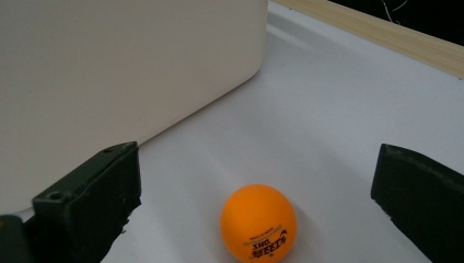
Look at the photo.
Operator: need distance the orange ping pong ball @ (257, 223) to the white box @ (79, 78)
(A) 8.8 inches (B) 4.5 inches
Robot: (B)
